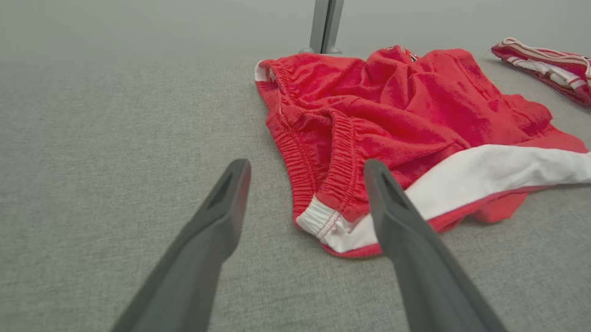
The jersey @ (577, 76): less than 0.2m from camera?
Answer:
No.
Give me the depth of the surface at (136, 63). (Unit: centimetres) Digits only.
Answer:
34.5
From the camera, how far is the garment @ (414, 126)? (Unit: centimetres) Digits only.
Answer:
20.1
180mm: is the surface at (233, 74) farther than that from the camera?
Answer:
Yes.
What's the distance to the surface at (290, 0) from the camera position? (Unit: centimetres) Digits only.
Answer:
58.7
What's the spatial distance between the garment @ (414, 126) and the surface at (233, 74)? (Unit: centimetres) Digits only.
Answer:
21.2
